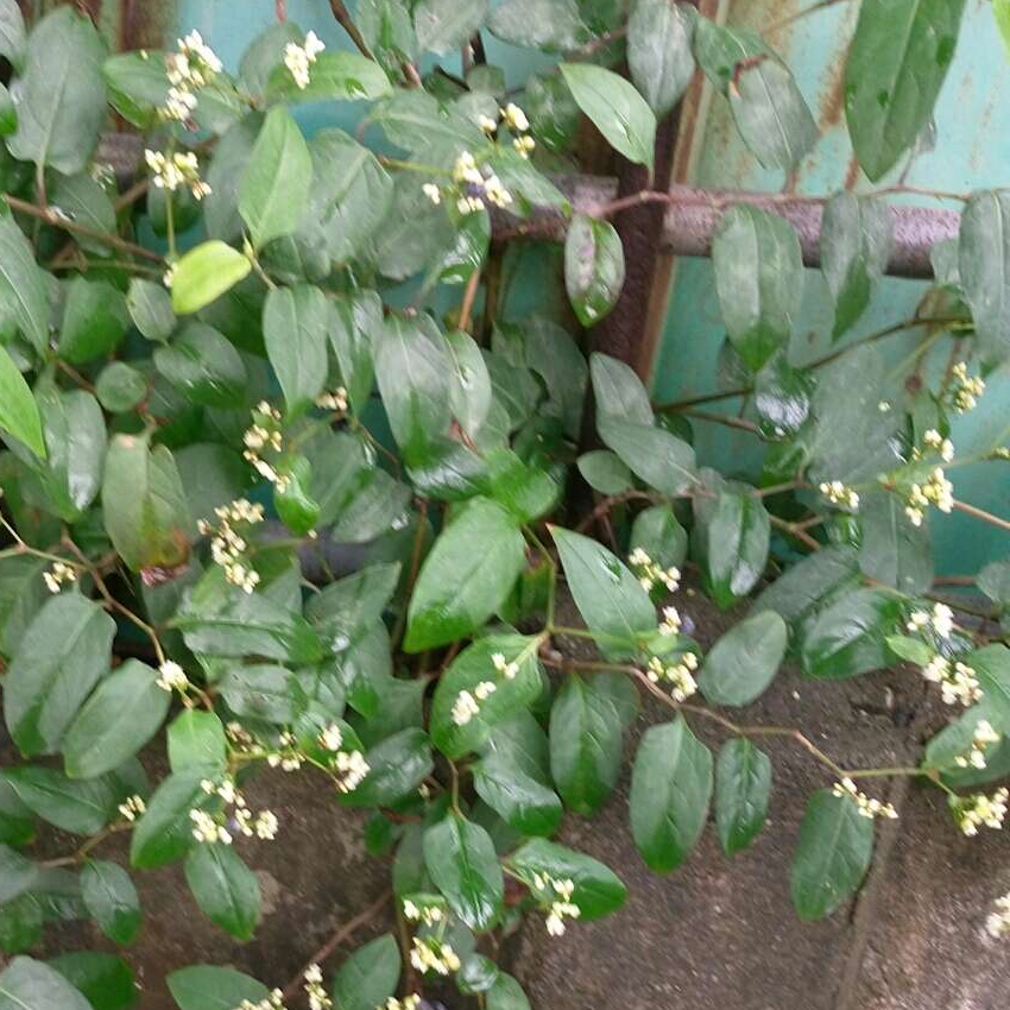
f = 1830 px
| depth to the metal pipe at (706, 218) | 0.892m. |
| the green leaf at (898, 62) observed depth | 0.756m. |
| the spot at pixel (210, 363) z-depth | 0.807m. |
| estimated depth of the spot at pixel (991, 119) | 0.898m. |
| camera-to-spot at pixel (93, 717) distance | 0.815m. |
